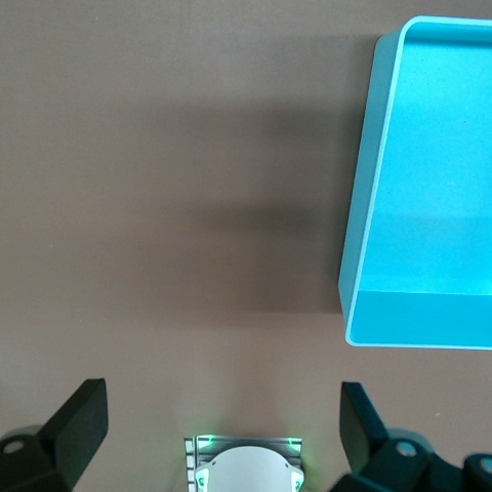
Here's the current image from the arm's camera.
Operator: In camera terms, does the TCP go up or down to point at the blue box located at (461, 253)?
A) up B) down
Robot: A)
Operator: Say whether the blue box is left of the gripper.
A) Yes B) No
Robot: B)
Operator: If we only count the gripper's forward direction, how far is the blue box from the fingertips?
A) 340 millimeters B) 511 millimeters
Robot: A)
